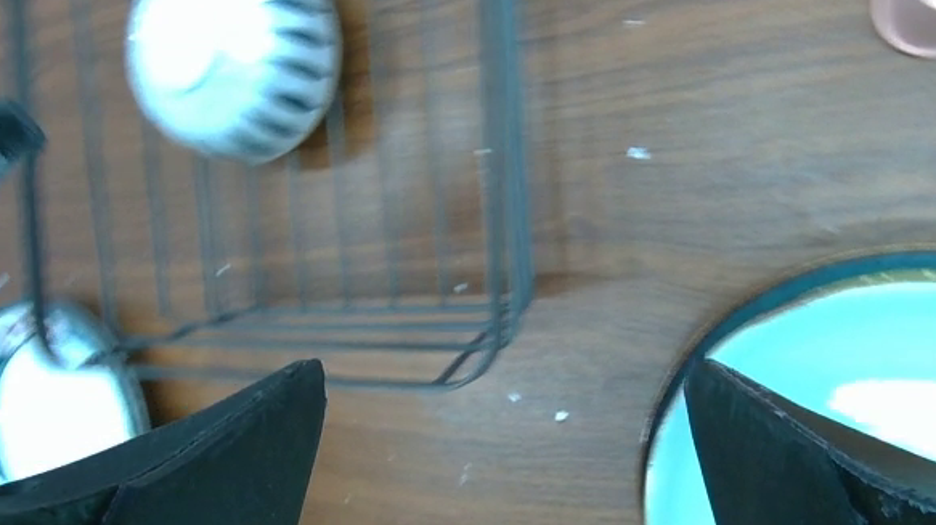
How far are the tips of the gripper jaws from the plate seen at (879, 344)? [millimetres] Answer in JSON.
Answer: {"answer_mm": 166}
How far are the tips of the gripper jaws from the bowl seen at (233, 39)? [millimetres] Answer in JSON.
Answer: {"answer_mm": 241}
